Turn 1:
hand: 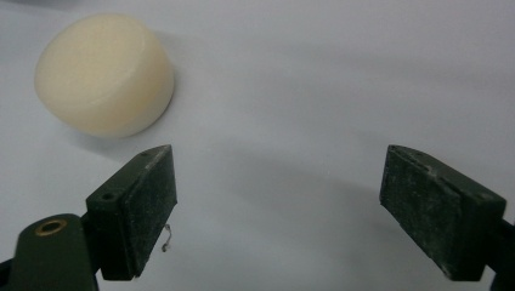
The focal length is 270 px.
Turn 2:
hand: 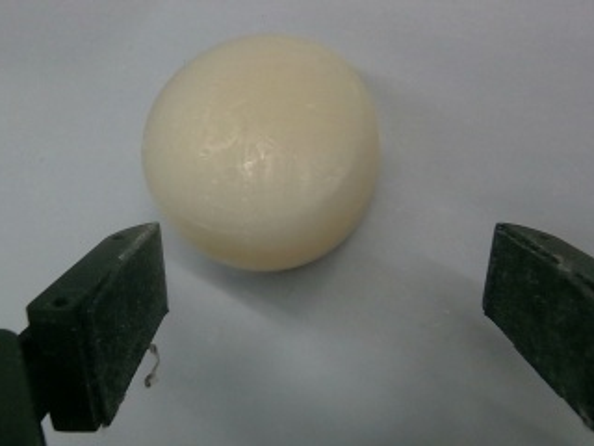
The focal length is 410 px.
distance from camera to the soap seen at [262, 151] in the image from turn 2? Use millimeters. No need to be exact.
101 millimetres

